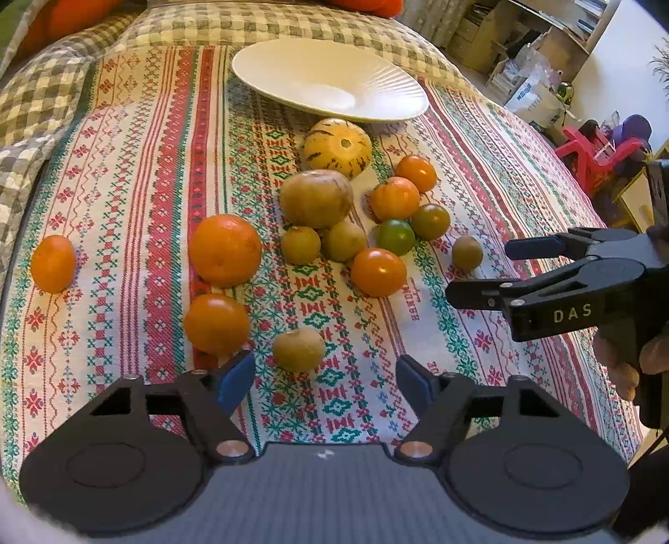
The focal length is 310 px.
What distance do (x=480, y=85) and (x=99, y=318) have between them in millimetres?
2227

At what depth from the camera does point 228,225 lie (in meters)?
0.164

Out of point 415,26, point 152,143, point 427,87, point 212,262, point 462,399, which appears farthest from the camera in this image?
point 415,26

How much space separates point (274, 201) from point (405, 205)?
0.098m

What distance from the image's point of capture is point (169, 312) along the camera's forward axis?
0.170 m

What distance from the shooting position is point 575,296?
0.105m

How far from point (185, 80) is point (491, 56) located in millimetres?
2452

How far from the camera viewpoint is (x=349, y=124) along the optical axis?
0.221 metres

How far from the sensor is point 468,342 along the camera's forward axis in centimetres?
20.4

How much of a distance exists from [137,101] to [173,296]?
255 millimetres

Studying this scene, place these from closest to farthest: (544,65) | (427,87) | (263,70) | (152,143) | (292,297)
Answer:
1. (292,297)
2. (152,143)
3. (263,70)
4. (427,87)
5. (544,65)

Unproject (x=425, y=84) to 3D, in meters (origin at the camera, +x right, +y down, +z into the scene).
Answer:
(0.154, -0.309, 0.387)

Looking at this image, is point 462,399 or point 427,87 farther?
point 427,87

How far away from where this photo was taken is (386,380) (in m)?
0.180

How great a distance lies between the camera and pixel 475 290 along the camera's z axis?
169 millimetres

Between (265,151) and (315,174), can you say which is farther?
(265,151)

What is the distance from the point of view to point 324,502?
4.6 cm

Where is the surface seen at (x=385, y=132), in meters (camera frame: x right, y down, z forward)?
(0.065, -0.163, 0.300)

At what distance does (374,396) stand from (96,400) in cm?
14.6

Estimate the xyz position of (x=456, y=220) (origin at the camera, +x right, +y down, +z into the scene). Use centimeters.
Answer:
(11.9, -5.9, 25.9)

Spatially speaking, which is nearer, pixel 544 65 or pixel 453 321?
pixel 453 321

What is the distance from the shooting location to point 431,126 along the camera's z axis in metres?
0.339

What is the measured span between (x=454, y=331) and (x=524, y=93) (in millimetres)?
1876
